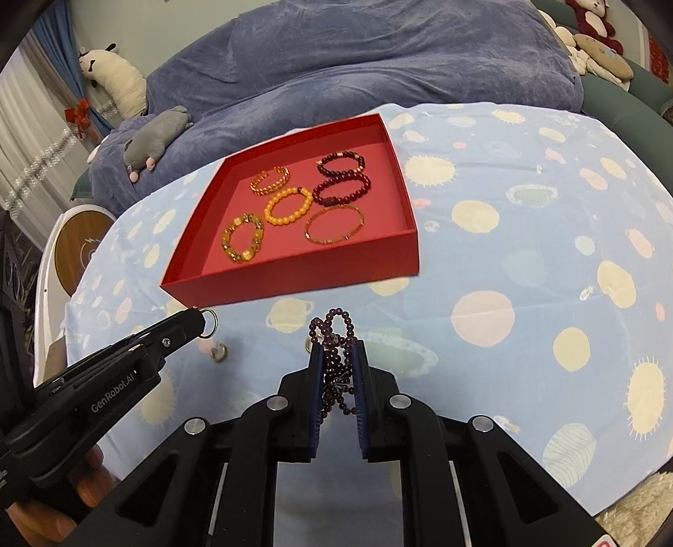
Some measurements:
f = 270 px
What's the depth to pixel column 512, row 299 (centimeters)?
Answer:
Roughly 17.1 centimeters.
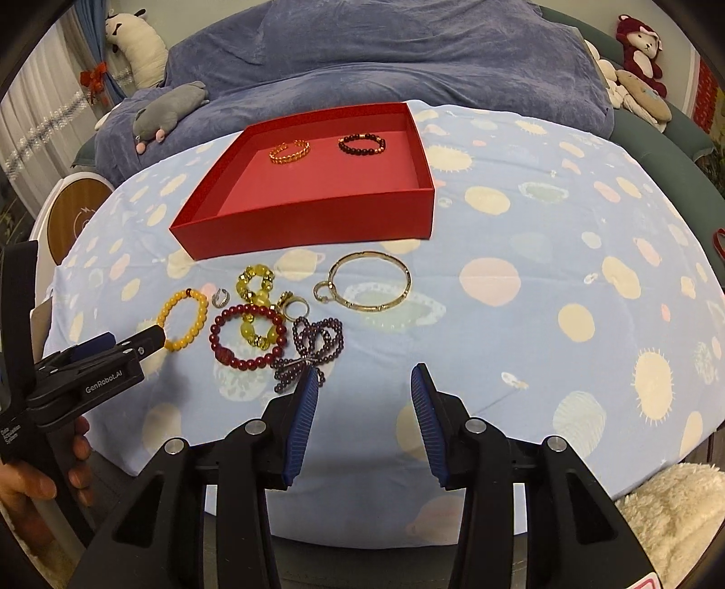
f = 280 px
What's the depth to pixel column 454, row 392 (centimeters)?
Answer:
Roughly 15.9 centimeters.
